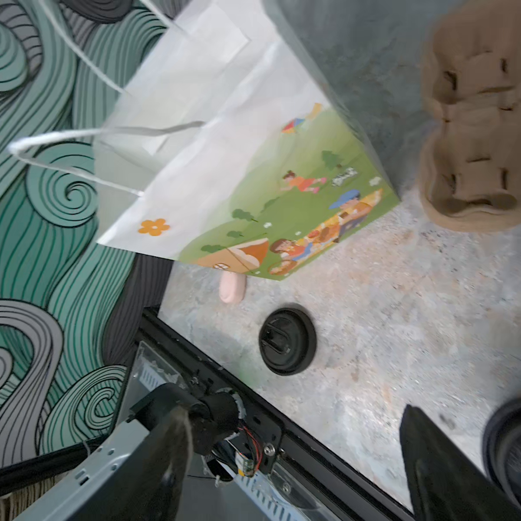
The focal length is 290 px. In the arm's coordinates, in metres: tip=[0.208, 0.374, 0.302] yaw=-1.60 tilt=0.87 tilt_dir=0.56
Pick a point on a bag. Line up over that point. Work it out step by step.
Bag: pixel (239, 178)
Where the gripper would land: (433, 354)
Gap right in the image ≈ -0.096 m
Gap up in the image ≈ 0.138 m
Image right, in the arm's axes = (cos(yaw), sin(yaw)) = (cos(-1.60), sin(-1.60)) = (-0.029, -1.000)
Image up, in the arm's axes = (-sin(yaw), cos(yaw)) = (1.000, -0.029)
Move = gap right · image right + gap up · image up = -0.096 · (-0.029, -1.000) + 0.138 · (1.000, -0.029) = (0.141, 0.092) m
Target = tip + move = (0.208, 0.374) + (0.141, 0.092) = (0.349, 0.466) m
Length of the move = √(0.141² + 0.092²) = 0.168 m
Already lined up (within 0.02 m)? 0.168 ≥ 0.02, so no
